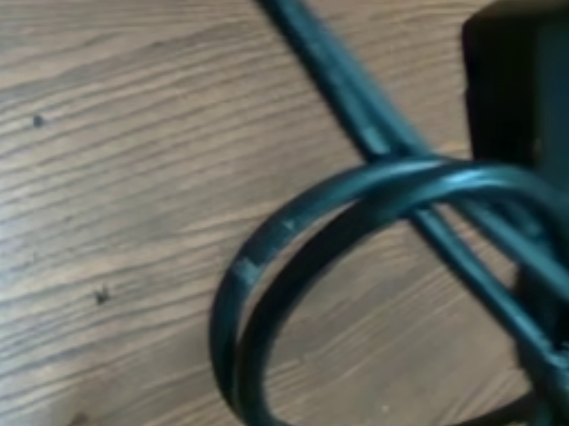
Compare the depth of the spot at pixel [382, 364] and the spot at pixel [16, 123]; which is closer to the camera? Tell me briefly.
The spot at pixel [16, 123] is nearer the lens.

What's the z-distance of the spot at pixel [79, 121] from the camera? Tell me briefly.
38.5 cm from the camera.

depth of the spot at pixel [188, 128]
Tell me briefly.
Close to 42.3 cm.

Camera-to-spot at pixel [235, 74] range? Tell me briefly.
45.7 cm.

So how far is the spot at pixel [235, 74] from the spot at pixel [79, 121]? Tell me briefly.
Best guess: 11.2 cm.

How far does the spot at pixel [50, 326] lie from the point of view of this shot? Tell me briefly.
It's roughly 33.9 cm from the lens.

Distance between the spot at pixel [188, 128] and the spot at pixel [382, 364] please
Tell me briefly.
Roughly 18.4 cm in a straight line.

